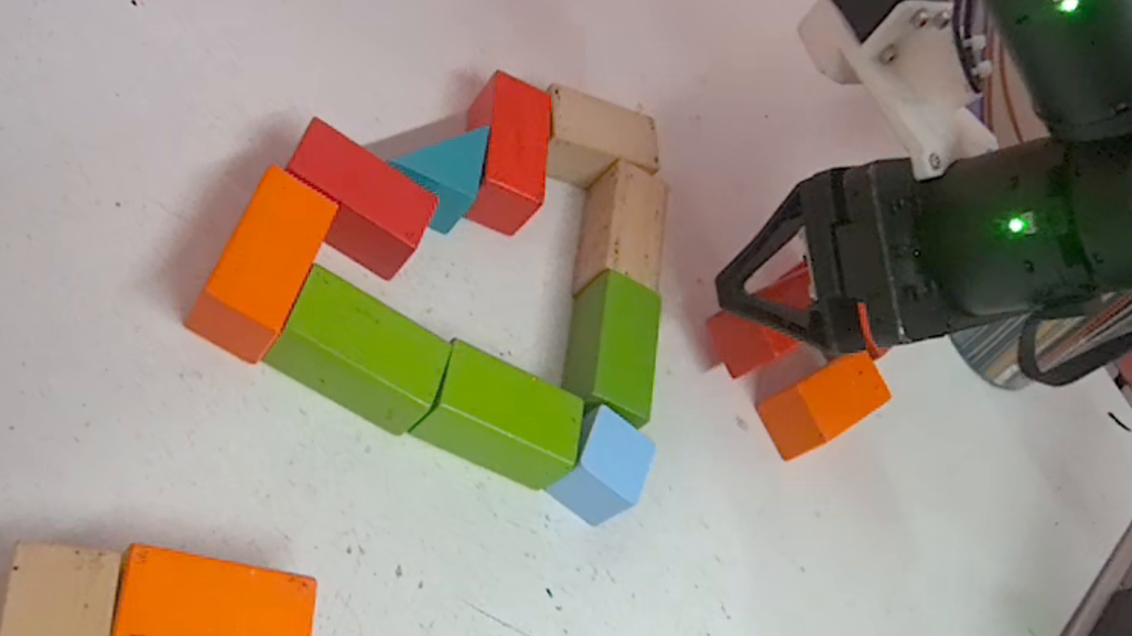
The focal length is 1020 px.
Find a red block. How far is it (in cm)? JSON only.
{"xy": [382, 204], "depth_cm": 40.2}
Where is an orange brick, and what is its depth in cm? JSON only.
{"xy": [280, 235], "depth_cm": 37.4}
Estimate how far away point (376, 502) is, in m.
0.38
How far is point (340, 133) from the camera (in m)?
0.40
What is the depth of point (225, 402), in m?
0.37
